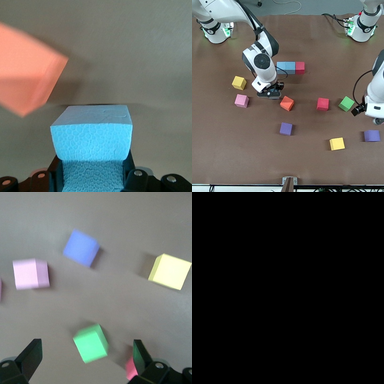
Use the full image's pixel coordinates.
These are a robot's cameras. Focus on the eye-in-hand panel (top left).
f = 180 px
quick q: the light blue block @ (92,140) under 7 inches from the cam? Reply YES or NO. YES
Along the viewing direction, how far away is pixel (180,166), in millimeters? about 225 millimeters
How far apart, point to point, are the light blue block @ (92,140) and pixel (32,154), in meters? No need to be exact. about 0.14 meters
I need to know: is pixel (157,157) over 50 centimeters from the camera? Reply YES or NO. NO
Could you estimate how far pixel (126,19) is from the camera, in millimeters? about 200 millimeters
